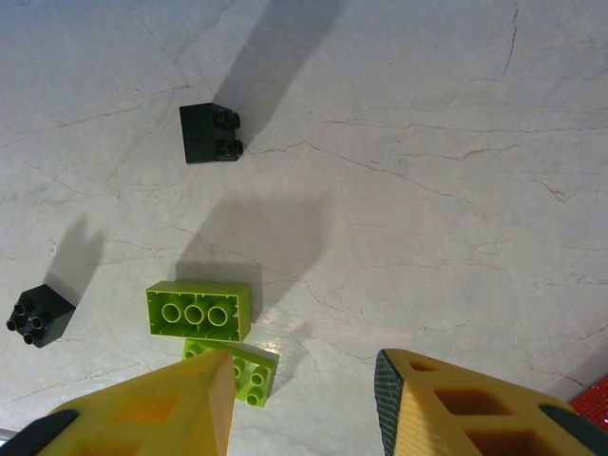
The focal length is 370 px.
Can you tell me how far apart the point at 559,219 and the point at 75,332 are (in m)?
0.335

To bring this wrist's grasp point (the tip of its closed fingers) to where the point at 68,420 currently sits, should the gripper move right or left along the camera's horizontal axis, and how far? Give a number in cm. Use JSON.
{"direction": "left", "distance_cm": 3.9}

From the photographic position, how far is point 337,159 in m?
0.221

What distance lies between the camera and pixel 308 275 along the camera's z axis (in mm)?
238

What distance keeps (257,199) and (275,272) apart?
0.157 feet

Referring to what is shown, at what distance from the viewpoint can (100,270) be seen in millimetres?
269

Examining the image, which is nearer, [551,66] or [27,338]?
[551,66]

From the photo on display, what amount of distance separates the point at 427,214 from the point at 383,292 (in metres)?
0.054

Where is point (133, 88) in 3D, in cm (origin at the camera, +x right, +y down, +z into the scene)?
(-10.7, -9.1, 24.0)

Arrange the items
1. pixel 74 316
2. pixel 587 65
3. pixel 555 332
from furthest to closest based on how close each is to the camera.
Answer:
pixel 74 316 > pixel 555 332 > pixel 587 65

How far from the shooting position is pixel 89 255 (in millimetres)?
269

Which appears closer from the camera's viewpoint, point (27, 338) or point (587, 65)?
point (587, 65)

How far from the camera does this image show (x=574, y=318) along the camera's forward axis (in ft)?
0.688

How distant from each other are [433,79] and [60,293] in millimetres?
296

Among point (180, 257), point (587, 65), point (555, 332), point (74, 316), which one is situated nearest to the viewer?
point (587, 65)

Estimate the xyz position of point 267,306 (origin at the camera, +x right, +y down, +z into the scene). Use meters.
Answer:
(-0.021, 0.051, 0.247)

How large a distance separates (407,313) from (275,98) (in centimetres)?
15.3

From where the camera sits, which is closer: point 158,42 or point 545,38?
point 545,38

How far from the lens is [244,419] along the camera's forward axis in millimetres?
266

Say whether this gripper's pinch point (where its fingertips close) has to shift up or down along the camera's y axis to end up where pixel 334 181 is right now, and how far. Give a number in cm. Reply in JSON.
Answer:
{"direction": "up", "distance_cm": 6.3}

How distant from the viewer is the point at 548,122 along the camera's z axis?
0.195 m

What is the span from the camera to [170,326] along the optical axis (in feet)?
0.804

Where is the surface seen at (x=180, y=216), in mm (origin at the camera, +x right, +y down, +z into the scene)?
(-79, -9, 249)

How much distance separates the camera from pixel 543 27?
0.618 ft

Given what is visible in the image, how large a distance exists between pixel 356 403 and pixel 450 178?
15.6 cm

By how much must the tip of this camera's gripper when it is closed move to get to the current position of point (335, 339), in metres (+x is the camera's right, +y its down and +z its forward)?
(0.022, 0.036, 0.149)

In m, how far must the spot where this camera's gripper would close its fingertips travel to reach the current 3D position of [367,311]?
0.148
